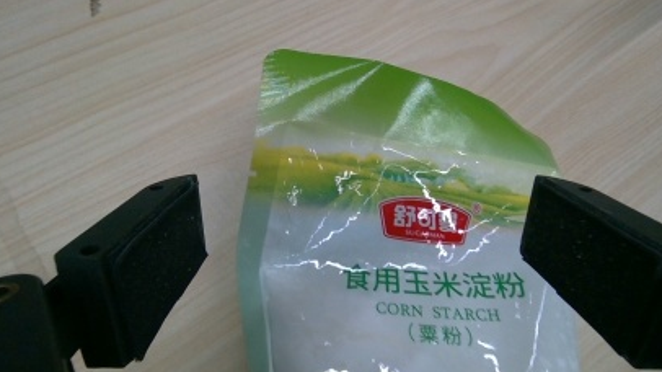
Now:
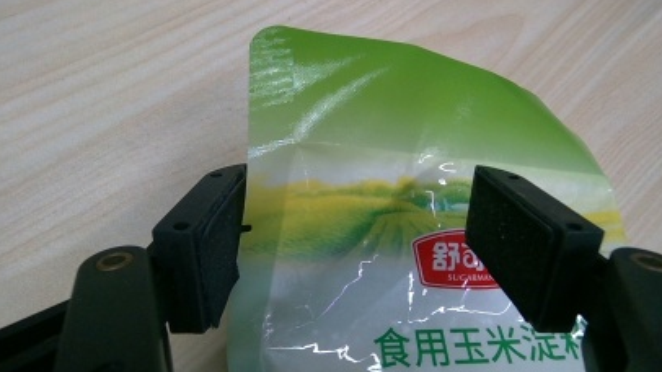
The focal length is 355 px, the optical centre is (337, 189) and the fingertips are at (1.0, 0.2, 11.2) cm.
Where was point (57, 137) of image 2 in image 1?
[144, 127]
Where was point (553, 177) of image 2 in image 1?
[504, 164]
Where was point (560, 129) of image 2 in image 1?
[519, 131]
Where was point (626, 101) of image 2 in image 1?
[594, 115]
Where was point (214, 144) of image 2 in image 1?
[243, 136]
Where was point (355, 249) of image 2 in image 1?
[332, 203]
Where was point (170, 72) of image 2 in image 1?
[220, 86]
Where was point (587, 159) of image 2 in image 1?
[543, 155]
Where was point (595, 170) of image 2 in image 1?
[549, 163]
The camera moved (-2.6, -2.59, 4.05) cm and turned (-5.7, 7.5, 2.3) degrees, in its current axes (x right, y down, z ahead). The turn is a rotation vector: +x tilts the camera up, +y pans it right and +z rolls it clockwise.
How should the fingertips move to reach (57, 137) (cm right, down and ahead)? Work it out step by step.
Match in image 1: (144, 127)
Lens distortion: small
Corrected for the turn = (144, 127) rotated by (5.7, -7.5, -2.3) degrees = (70, 92)
Disparity in y = 92 - 137 = -45 px
Pixels from centre = 92 - 189 = -97 px
Depth = (focal length * move down - pixels from centre * move ahead) / disparity = (355 * (-2.59) - (-97) * 4.05) / (-45) = (-919.45 - (-392.85)) / (-45) = -526.6 / (-45) = 11.7 cm
Right of the camera = (x - centre x) * depth / focal length = (57 - 337) * 11.7 / 355 = -9.2 cm
Down from the camera = (y - centre y) * depth / focal length = (137 - 189) * 11.7 / 355 = -1.7 cm
From the fingertips = (right, down, depth) - fingertips = (-9.2, -1.7, 11.7) - (1.0, 0.2, 11.2) = (-10.2, -1.9, 0.5) cm
Would the fingertips close on that exact spot? no
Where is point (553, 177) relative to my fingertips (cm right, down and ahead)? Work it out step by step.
Match in image 1: (504, 164)
Lens distortion: small
Corrected for the turn = (504, 164) rotated by (5.7, -7.5, -2.3) degrees = (450, 125)
Disparity in x = 450 - 553 = -103 px
Pixels from centre = 450 - 337 = 113 px
Depth = (focal length * move right - pixels from centre * move ahead) / disparity = (355 * (-2.6) - 113 * 4.05) / (-103) = (-923 - 457.65) / (-103) = -1380.65 / (-103) = 13.4 cm
Right of the camera = (x - centre x) * depth / focal length = (553 - 337) * 13.4 / 355 = 8.2 cm
Down from the camera = (y - centre y) * depth / focal length = (177 - 189) * 13.4 / 355 = -0.5 cm
From the fingertips = (right, down, depth) - fingertips = (8.2, -0.5, 13.4) - (1.0, 0.2, 11.2) = (7.2, -0.7, 2.2) cm
Would the fingertips close on that exact spot? no
